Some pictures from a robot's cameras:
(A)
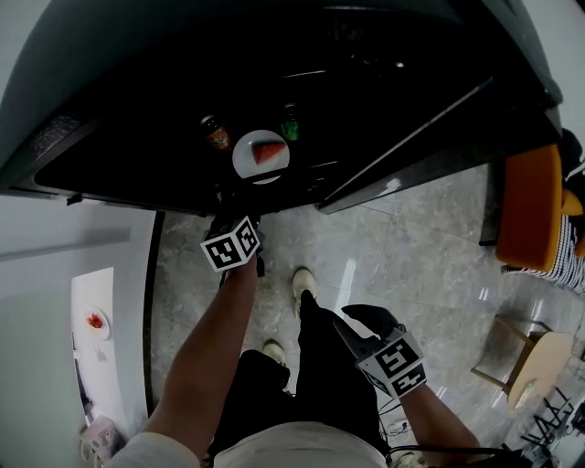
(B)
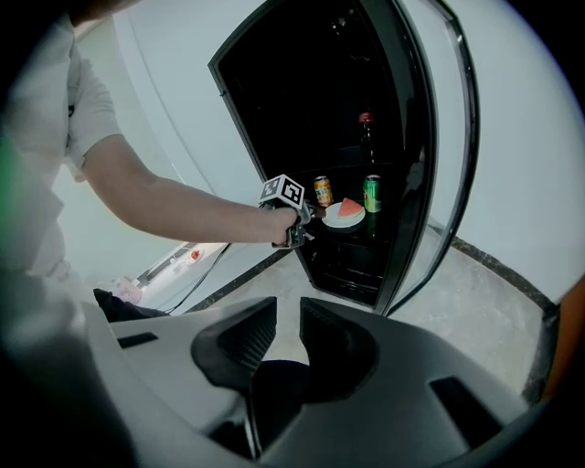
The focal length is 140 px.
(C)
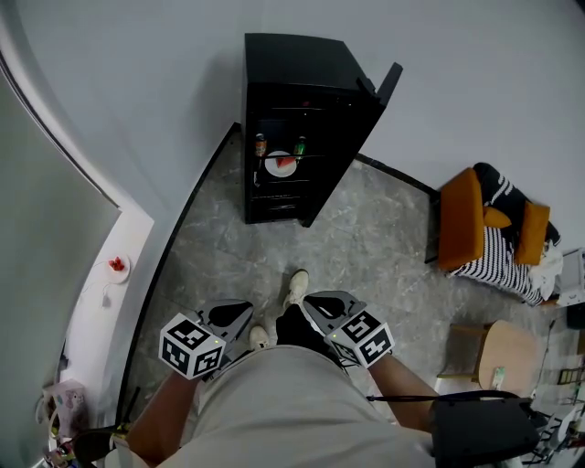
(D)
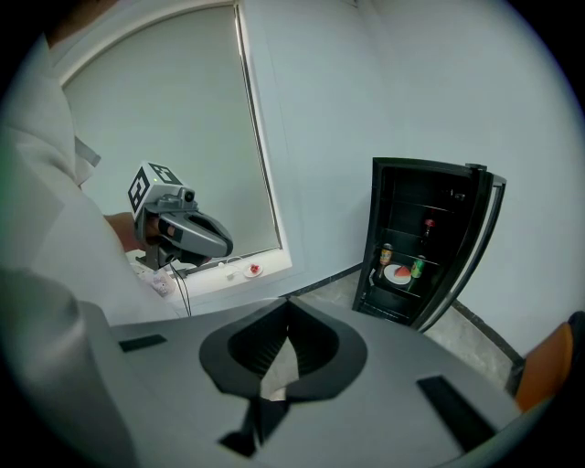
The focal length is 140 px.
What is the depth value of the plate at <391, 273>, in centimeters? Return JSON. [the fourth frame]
{"result_cm": 66.2}

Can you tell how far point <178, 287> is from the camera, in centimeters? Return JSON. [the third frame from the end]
{"result_cm": 76.2}

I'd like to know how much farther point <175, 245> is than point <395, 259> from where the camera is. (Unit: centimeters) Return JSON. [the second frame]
{"result_cm": 58.8}

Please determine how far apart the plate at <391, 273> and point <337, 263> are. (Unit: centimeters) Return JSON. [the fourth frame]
{"result_cm": 54.2}

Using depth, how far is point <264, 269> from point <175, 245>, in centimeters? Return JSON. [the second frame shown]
{"result_cm": 72.2}

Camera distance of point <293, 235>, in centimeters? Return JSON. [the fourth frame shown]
{"result_cm": 89.3}

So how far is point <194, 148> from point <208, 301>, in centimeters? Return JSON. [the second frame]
{"result_cm": 105.6}

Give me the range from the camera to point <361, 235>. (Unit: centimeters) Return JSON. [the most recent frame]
{"result_cm": 114.4}

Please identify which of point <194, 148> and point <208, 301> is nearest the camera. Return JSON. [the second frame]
{"result": "point <194, 148>"}

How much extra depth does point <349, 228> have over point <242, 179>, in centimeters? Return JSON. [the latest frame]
{"result_cm": 21.9}

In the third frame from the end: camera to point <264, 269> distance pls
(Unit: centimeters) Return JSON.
{"result_cm": 105.5}

